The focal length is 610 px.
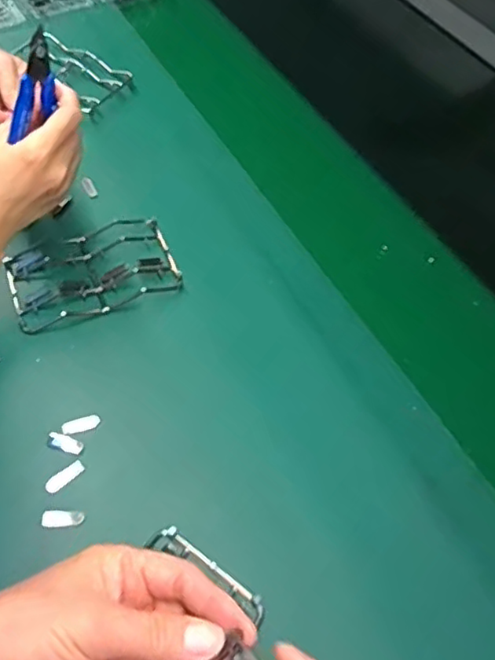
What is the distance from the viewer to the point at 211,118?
0.794m

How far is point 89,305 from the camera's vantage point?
52.6cm

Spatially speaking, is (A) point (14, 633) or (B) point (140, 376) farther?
(B) point (140, 376)

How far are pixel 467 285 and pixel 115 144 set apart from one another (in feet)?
1.263

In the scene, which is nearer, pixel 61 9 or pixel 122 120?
pixel 122 120

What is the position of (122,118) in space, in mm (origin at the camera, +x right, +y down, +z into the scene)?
(-143, -243, 669)

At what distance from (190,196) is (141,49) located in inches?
10.55

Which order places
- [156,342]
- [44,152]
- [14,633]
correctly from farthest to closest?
[156,342]
[44,152]
[14,633]

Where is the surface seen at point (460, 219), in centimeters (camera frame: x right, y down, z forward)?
(44.9, -24.1, 136.0)

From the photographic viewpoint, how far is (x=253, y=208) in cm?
62.3

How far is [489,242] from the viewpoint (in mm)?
1366

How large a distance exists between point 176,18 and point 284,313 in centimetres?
46.1

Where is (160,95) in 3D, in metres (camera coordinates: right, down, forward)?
(-0.104, -0.280, 0.699)

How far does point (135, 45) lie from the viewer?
74.8 centimetres

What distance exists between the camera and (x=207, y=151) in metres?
0.644

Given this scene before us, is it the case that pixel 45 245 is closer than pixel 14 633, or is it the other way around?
pixel 14 633

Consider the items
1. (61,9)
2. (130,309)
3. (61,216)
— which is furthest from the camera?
(61,9)

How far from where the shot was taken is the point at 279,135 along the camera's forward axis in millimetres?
771

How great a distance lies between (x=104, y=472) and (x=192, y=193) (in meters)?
0.310

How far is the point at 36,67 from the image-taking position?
42.4 cm

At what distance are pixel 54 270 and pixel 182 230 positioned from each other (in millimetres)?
144

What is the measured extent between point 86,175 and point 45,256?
11.5 cm

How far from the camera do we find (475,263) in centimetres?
138.9
